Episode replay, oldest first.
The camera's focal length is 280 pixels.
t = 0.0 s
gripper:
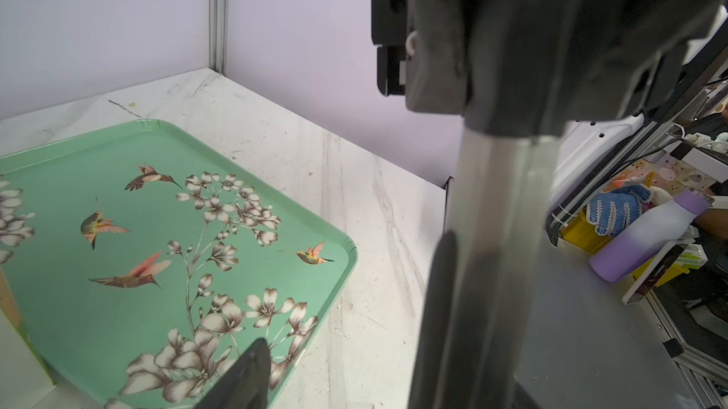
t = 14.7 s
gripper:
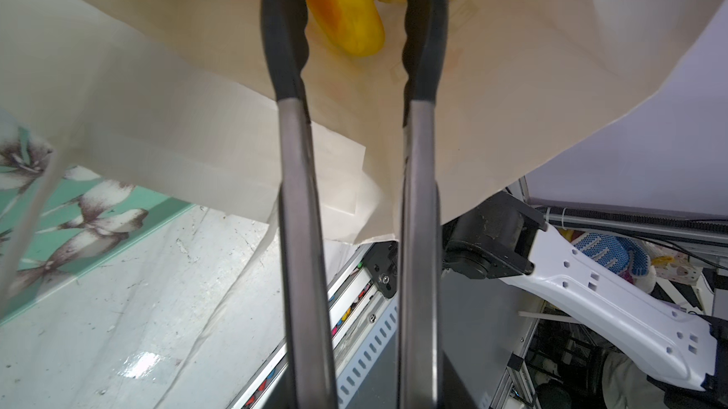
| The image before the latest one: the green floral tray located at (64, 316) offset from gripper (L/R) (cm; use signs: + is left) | 30 |
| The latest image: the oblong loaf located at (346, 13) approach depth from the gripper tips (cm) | 16 |
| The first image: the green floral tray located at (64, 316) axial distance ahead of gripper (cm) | 14 |
